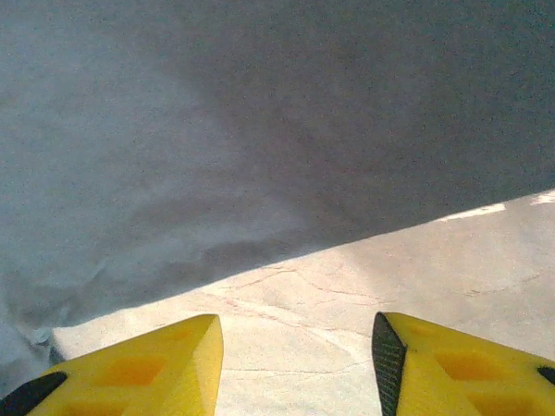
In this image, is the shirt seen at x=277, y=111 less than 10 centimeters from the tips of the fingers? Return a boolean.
true
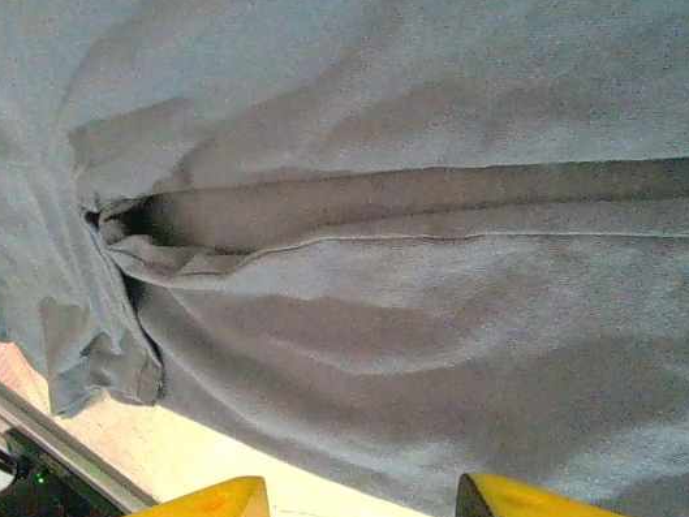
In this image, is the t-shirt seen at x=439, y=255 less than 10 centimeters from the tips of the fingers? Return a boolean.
true
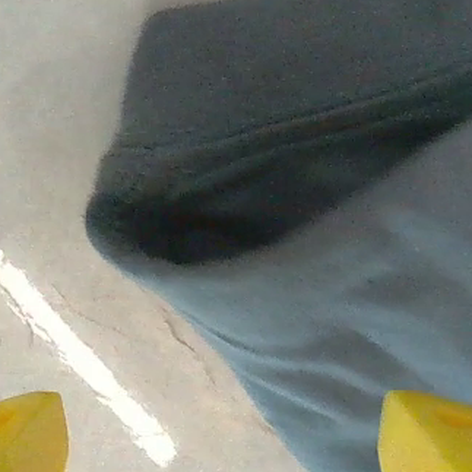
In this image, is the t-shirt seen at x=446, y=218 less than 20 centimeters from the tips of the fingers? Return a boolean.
true
